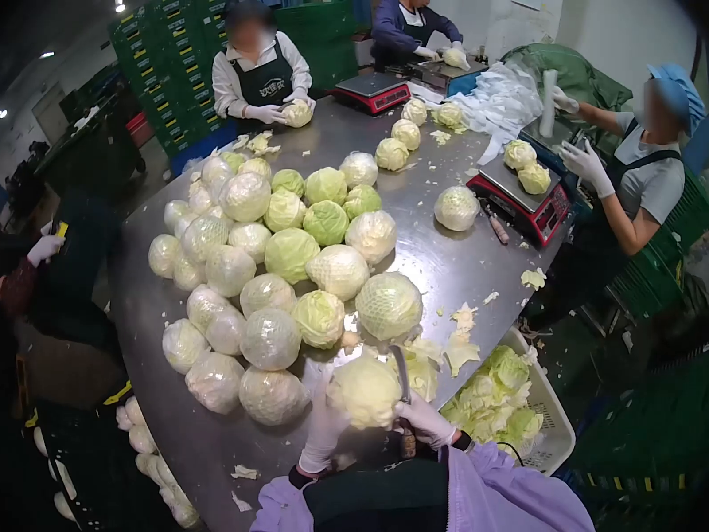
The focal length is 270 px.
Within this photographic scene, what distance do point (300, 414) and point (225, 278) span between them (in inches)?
13.36

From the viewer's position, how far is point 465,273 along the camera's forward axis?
692 millimetres

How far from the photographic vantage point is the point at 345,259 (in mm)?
595

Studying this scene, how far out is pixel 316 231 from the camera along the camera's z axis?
67.8 cm

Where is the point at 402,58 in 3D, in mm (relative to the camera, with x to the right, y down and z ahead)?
(261, -1102, 1124)

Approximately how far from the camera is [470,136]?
3.398 feet

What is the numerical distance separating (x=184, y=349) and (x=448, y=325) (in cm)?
62.7

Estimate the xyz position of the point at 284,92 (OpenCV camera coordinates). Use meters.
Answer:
(-0.332, -0.830, 1.079)

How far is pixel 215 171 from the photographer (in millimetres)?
752

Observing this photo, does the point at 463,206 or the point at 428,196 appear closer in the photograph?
the point at 463,206

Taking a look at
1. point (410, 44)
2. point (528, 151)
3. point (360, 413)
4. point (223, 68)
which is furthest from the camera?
point (410, 44)

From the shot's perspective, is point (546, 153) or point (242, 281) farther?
point (546, 153)

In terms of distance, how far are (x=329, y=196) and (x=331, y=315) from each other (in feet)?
1.115

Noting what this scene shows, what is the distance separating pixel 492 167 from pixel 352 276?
1.927 feet

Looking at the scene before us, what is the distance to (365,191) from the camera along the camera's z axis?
71.6 cm

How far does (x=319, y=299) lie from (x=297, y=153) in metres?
0.856

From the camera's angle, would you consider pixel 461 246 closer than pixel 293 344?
No

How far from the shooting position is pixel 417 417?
0.359 meters

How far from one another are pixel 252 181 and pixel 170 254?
1.152 feet

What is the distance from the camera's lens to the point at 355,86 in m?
1.074

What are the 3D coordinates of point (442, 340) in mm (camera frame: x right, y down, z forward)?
(205, 174, 598)

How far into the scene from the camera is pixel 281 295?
1.901 feet

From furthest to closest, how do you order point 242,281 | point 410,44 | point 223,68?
point 410,44 > point 223,68 > point 242,281
